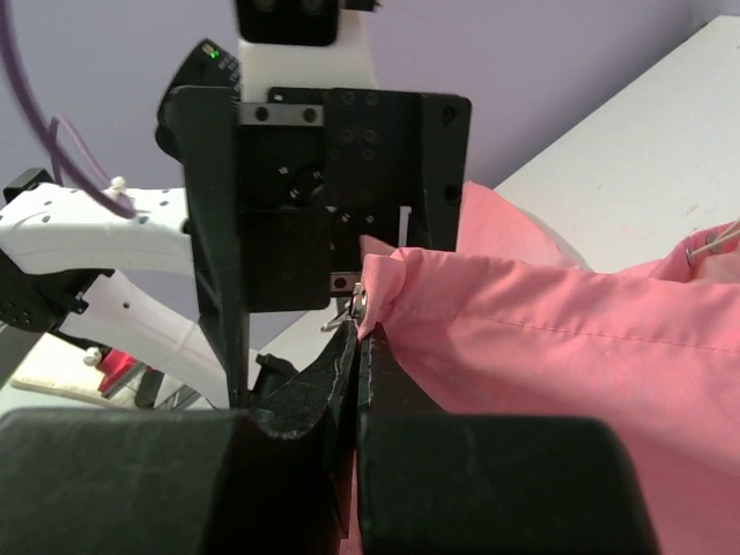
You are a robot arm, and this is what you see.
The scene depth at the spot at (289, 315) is 87.4 centimetres.
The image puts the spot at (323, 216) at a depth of 19.3 centimetres.
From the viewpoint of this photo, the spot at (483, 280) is 16.5 centimetres away.
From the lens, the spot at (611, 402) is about 16.1 centimetres away.
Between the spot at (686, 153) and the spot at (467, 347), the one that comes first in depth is the spot at (467, 347).
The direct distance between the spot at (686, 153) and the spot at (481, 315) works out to 48.4 centimetres.
